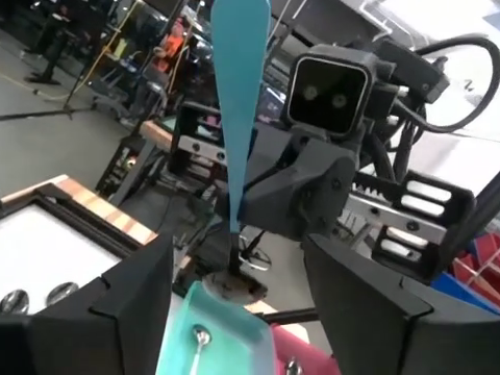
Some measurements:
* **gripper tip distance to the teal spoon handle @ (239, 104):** 50 mm
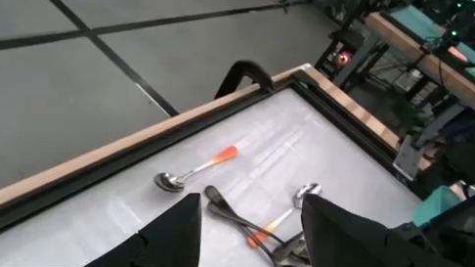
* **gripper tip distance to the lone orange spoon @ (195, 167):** 339 mm
